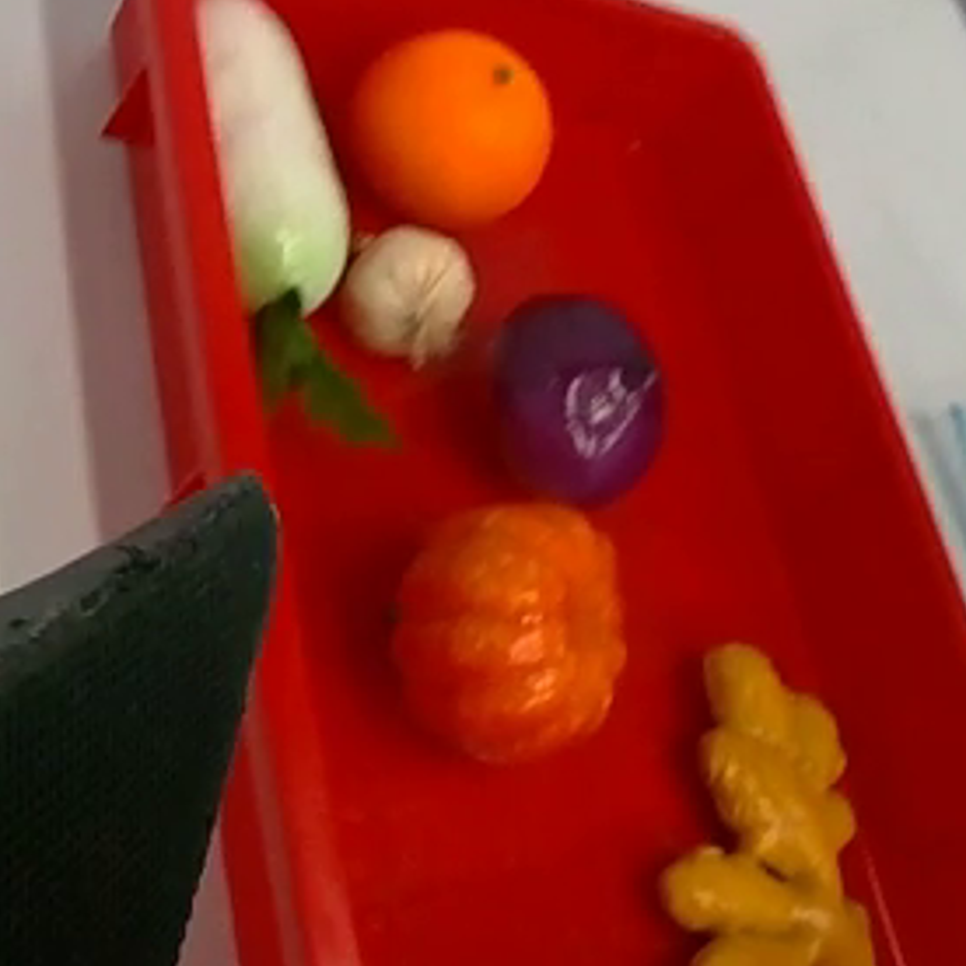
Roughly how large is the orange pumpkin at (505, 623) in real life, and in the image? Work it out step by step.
True span ≈ 7.4 cm
Endpoints: (492, 510), (521, 761)
Span in pixels = √((521 - 492)² + (761 - 510)²) = 253 px
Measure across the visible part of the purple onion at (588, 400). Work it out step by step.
True span ≈ 5.9 cm
Endpoints: (498, 400), (663, 400)
Span in pixels = 663 - 498 = 165 px
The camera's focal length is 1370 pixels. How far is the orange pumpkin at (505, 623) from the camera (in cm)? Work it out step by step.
Depth = focal length × true span / span in pixels = 1370 × 7.4 / 253 = 40.1 cm
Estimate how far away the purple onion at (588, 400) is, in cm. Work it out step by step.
Depth = focal length × true span / span in pixels = 1370 × 5.9 / 165 = 49.0 cm
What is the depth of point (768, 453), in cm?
59.0
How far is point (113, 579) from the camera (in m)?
0.11
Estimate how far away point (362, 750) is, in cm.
41.0
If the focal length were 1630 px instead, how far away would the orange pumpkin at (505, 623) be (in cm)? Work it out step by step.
Depth = focal length × true span / span in pixels = 1630 × 7.4 / 253 = 47.7 cm
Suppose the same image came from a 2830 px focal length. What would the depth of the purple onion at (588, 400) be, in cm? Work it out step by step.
Depth = focal length × true span / span in pixels = 2830 × 5.9 / 165 = 101.2 cm
